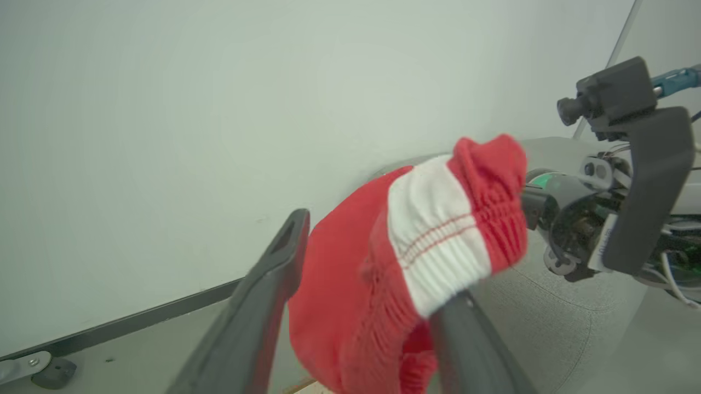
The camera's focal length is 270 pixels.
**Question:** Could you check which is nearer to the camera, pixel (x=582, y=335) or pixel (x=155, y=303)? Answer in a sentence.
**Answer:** Pixel (x=582, y=335) is closer to the camera.

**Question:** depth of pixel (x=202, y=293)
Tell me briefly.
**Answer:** Close to 635 millimetres.

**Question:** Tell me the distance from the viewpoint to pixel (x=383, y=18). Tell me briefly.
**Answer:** Roughly 542 millimetres.

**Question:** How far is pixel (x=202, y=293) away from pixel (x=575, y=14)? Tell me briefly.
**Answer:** 1488 millimetres

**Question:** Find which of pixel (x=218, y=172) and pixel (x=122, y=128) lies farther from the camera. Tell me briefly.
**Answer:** pixel (x=218, y=172)

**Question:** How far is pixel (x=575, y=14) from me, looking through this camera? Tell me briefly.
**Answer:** About 889 millimetres from the camera.

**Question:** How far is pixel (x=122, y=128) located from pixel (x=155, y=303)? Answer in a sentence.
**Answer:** It's about 393 millimetres.

